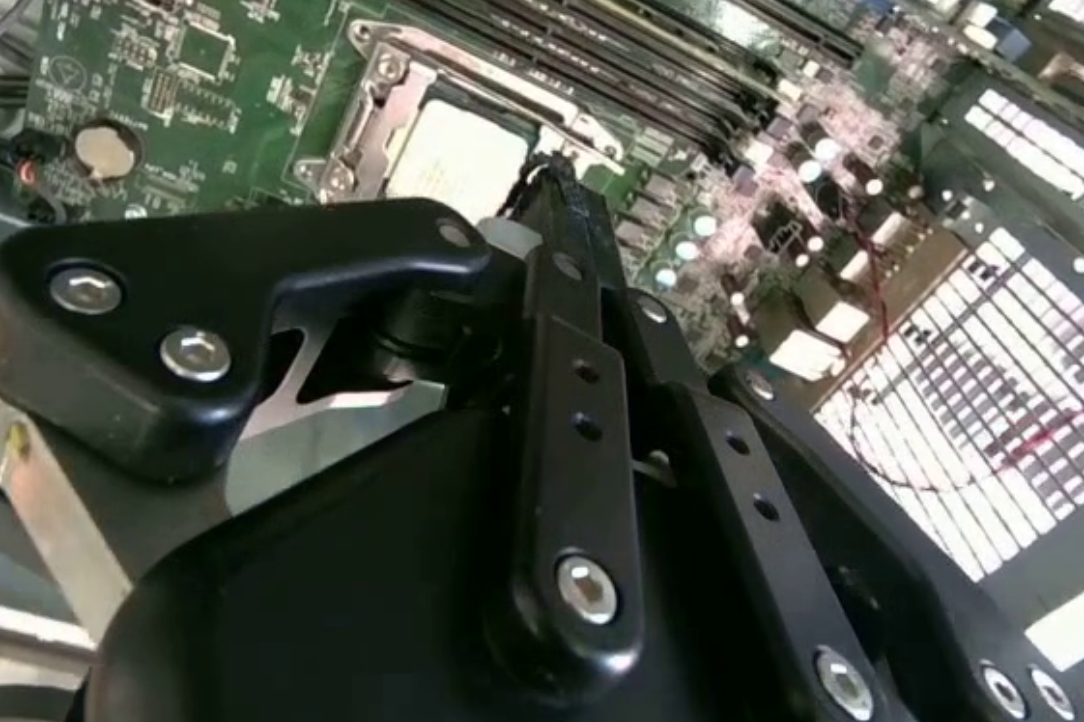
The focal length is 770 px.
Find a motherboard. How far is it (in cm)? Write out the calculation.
Position in the image: (310, 6)
Edge pixels: (33, 83), (1040, 83)
Size in pixels = 1040 - 33 = 1007 px
Actual size ≈ 31.2 cm
Depth = focal length × actual size / size in pixels = 770 × 31.2 / 1007 = 23.9 cm
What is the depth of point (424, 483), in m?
0.078
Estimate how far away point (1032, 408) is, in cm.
21.4
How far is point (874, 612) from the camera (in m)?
0.091
